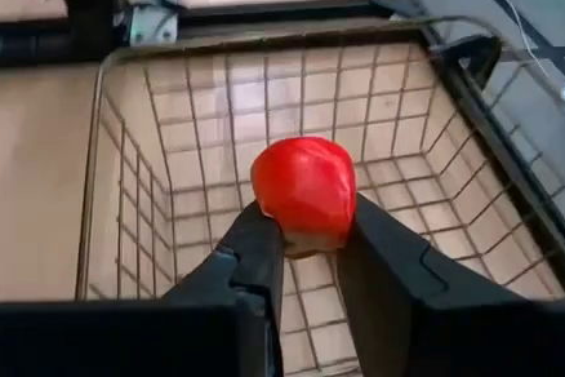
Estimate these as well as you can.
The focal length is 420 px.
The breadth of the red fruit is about 2.2 centimetres.
